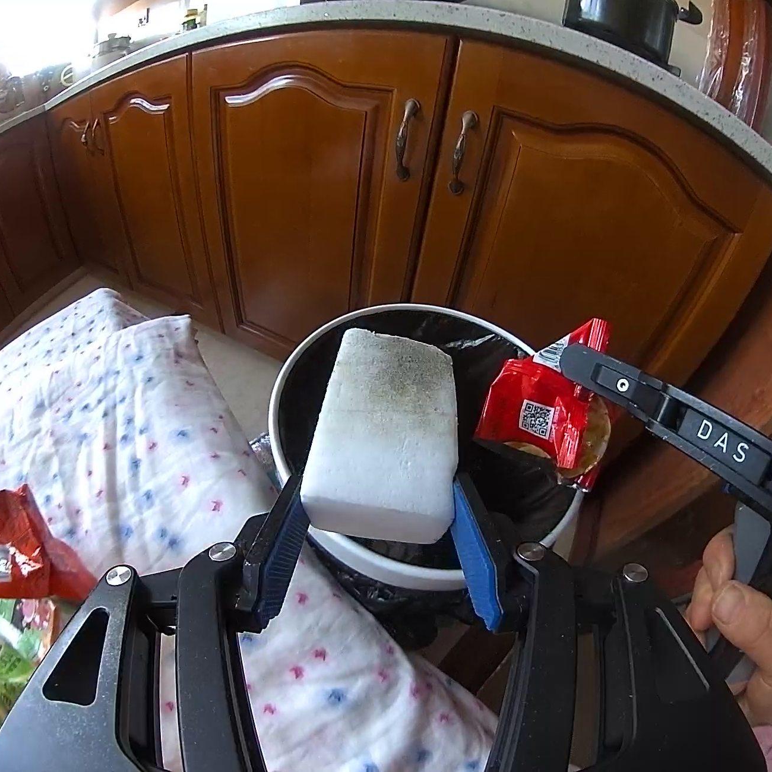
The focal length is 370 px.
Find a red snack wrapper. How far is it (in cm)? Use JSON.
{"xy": [533, 411], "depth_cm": 17.1}
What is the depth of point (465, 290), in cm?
49.9
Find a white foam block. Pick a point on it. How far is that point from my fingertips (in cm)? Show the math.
Where the fingertips would meet: pixel (374, 485), depth ≈ 13.1 cm
White foam block: pixel (385, 449), depth ≈ 11.8 cm
Ahead = object depth - fingertip depth = 11.8 - 13.1 = -1.3 cm
Right of the fingertips ≈ 0.3 cm
Down from the fingertips ≈ -1.6 cm
Straight-line distance = √(ahead² + right² + down²) = √((-1.3)² + 0.3² + (-1.6)²) = 2.1 cm
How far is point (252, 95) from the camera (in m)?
0.39
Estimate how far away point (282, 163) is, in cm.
46.8
